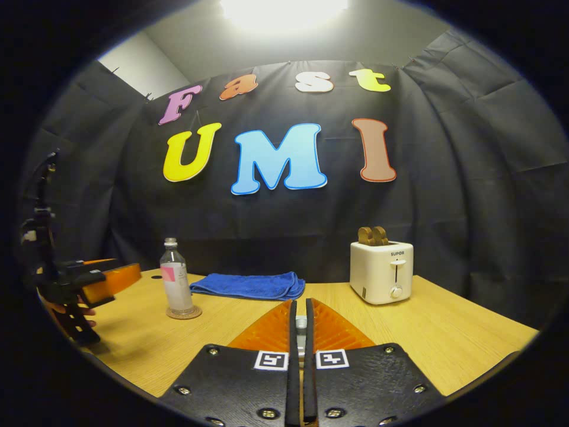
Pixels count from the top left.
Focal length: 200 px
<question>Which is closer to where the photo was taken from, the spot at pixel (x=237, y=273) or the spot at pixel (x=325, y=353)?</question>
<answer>the spot at pixel (x=325, y=353)</answer>
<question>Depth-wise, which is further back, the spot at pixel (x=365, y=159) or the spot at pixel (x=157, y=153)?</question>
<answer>the spot at pixel (x=157, y=153)</answer>
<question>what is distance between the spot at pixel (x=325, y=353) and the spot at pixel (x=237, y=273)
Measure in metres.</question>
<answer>0.659m</answer>
